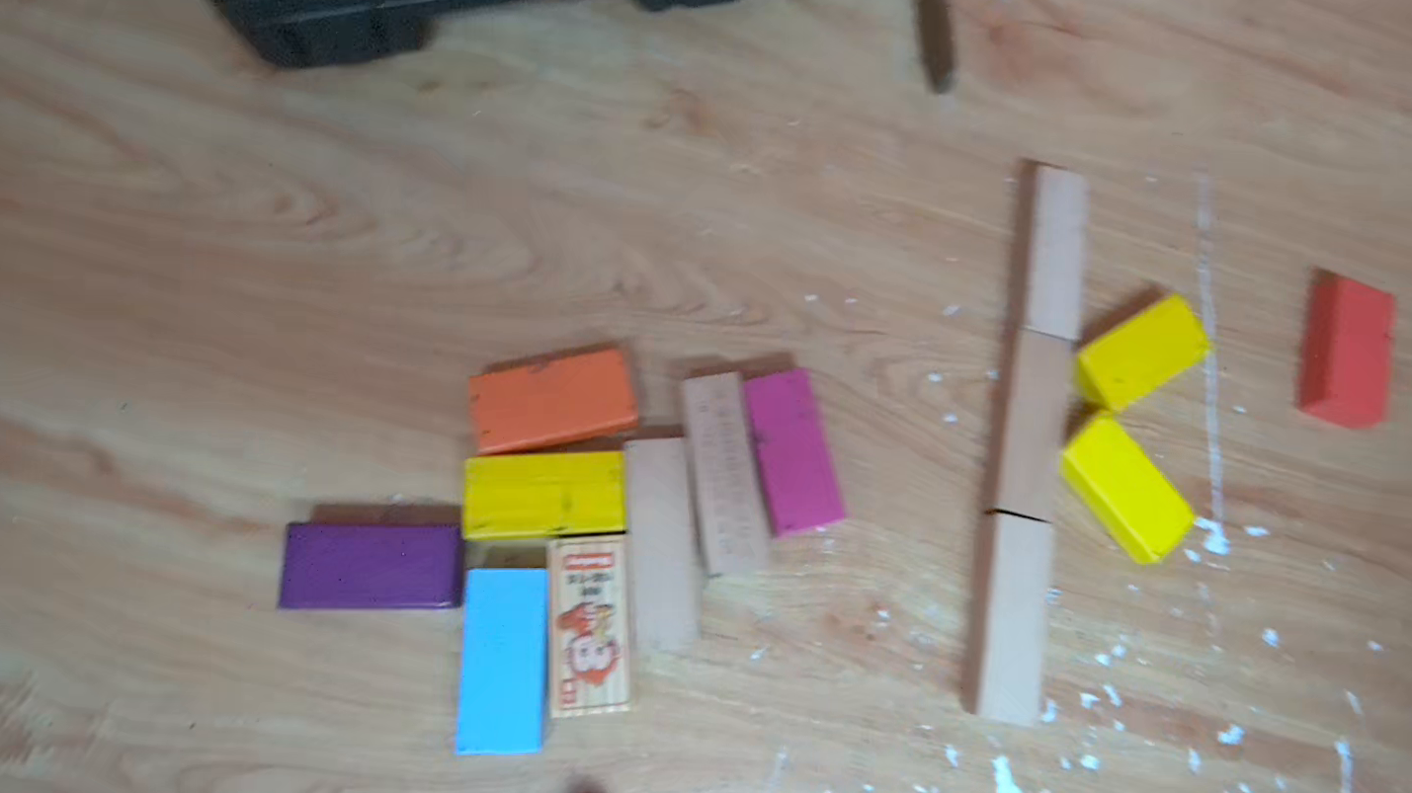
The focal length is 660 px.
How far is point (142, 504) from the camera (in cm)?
24.8
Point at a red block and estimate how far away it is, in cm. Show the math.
Location: (1353, 314)
Endpoints: (1339, 425), (1358, 282)
Span in the image = sqrt((1358 - 1339)^2 + (425 - 282)^2) = 144 px
Physical span: about 6.5 cm
Distance = focal length * physical span / span in the image = 660 * 6.5 / 144 = 29.8 cm
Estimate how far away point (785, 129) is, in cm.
30.6
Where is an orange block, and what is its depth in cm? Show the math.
Location: (562, 400)
Endpoints: (472, 418), (632, 385)
Span in the image = sqrt((632 - 472)^2 + (418 - 385)^2) = 163 px
Physical span: about 6.2 cm
Distance = focal length * physical span / span in the image = 660 * 6.2 / 163 = 25.1 cm
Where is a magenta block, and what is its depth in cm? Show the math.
Location: (787, 421)
Endpoints: (773, 374), (811, 530)
Span in the image = sqrt((811 - 773)^2 + (530 - 374)^2) = 161 px
Physical span: about 6.0 cm
Distance = focal length * physical span / span in the image = 660 * 6.0 / 161 = 24.6 cm
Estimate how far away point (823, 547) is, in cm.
27.3
